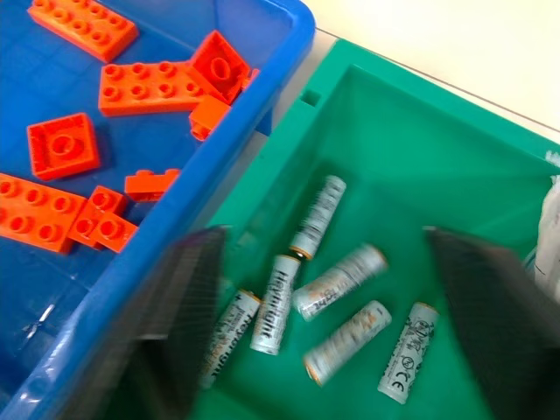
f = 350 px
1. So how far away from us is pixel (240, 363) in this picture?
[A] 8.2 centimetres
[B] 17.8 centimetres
[B]
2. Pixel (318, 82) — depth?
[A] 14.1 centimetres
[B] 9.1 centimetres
[A]
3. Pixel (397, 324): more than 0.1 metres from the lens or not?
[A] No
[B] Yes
[B]
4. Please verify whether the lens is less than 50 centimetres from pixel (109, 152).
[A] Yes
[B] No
[A]
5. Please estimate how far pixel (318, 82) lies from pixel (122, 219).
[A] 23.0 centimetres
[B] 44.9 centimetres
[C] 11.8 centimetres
[C]
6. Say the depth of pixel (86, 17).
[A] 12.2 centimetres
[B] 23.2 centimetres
[B]
